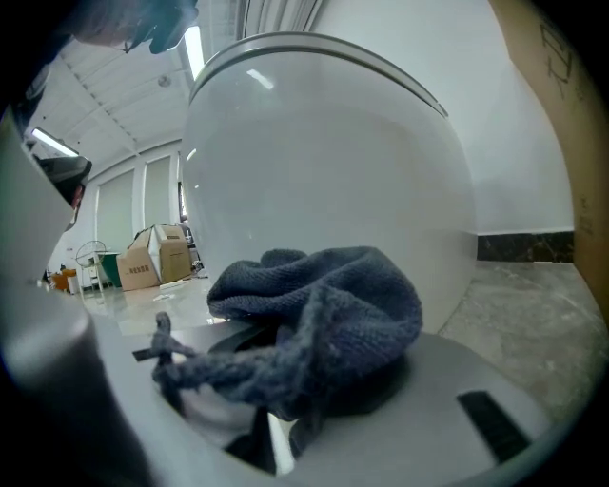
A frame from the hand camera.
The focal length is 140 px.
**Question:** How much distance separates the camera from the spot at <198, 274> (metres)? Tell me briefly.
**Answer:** From the viewpoint of this photo, the spot at <198, 274> is 1.26 m away.

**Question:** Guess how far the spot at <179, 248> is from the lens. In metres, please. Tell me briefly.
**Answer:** The camera is separated from the spot at <179, 248> by 1.41 m.

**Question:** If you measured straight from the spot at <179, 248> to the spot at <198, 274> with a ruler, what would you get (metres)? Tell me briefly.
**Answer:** As the crow flies, the spot at <179, 248> to the spot at <198, 274> is 0.53 m.

